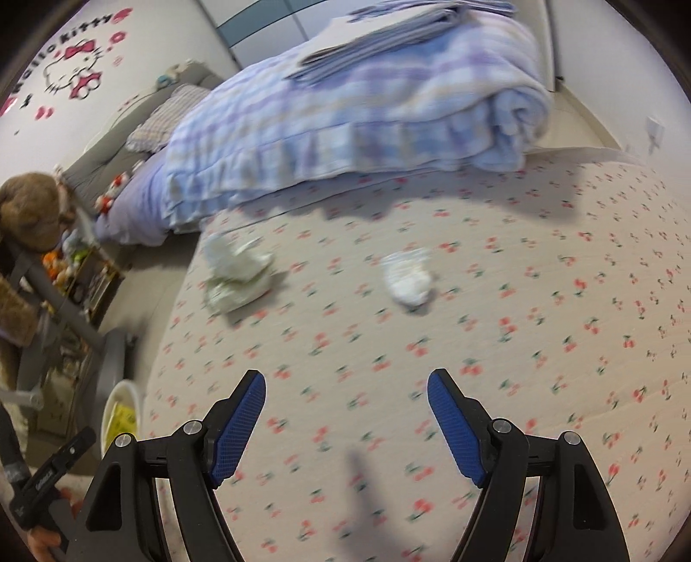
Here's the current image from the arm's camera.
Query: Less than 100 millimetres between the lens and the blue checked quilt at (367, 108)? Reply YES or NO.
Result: NO
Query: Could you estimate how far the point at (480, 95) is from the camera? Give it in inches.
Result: roughly 5.8 inches
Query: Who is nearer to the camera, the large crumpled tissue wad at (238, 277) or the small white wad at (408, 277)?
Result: the small white wad
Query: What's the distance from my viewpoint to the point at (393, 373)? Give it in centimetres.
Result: roughly 19.0 centimetres
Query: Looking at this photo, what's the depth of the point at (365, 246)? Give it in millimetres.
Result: roughly 258 millimetres
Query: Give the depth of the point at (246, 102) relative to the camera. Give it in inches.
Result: roughly 10.8 inches
